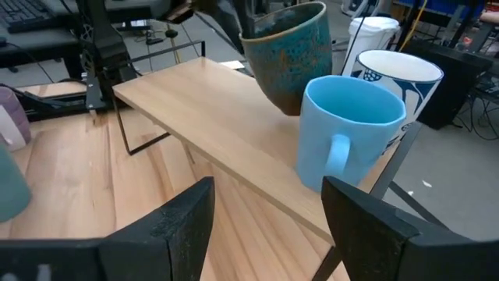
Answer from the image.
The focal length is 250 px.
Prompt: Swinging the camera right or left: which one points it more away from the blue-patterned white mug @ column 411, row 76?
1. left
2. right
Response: 1

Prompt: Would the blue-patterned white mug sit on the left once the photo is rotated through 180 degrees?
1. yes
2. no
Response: 1

